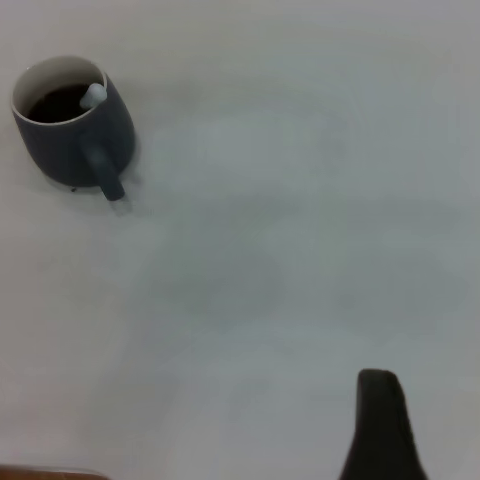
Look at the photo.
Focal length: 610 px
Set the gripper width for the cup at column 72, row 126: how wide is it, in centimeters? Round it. ~9 centimeters
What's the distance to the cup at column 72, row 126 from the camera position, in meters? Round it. ~0.50 meters
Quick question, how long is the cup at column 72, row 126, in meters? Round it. ~0.13 meters
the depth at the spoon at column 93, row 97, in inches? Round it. ~20 inches
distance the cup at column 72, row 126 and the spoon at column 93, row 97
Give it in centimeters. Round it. ~3 centimeters
